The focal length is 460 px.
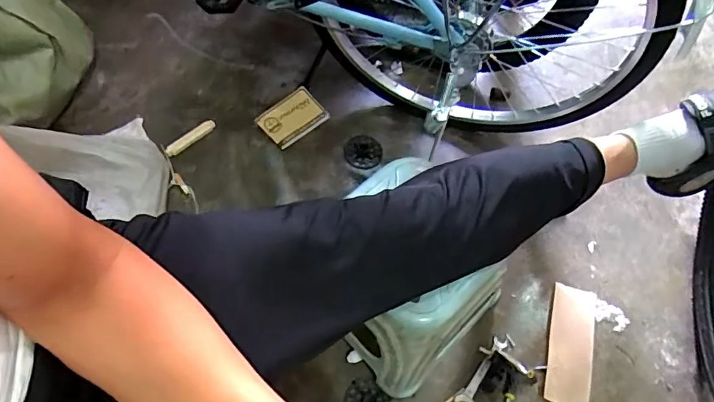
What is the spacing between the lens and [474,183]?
1.857 feet

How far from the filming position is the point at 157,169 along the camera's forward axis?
2.743 ft

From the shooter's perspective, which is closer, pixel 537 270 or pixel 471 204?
pixel 471 204

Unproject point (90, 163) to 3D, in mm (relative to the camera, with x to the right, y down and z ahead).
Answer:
(-458, -64, 800)

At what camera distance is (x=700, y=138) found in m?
0.628

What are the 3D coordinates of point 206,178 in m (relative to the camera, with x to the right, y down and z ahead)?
(-0.304, -0.046, 0.938)

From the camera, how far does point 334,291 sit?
49.1 cm

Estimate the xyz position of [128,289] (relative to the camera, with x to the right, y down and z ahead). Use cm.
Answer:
(-15.5, 6.0, 31.5)

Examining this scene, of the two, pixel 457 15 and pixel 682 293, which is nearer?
pixel 457 15

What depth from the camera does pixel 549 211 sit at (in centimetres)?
62.5

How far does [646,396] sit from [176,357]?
0.763 metres

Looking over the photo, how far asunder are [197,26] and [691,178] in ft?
3.493

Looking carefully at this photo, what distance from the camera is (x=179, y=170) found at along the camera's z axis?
3.040 feet

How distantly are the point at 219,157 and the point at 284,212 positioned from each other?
0.505m

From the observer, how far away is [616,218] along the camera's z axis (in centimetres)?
91.5

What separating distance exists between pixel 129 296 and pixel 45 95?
701 mm

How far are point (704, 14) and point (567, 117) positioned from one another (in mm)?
272

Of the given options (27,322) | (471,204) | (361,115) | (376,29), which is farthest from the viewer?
(361,115)

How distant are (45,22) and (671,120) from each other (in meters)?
1.027

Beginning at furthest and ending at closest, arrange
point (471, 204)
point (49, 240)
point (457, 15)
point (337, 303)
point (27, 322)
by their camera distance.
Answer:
point (457, 15)
point (471, 204)
point (337, 303)
point (27, 322)
point (49, 240)

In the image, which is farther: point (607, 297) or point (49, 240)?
point (607, 297)

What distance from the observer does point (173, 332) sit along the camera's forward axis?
1.042 ft

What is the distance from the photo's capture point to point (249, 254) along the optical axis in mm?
450
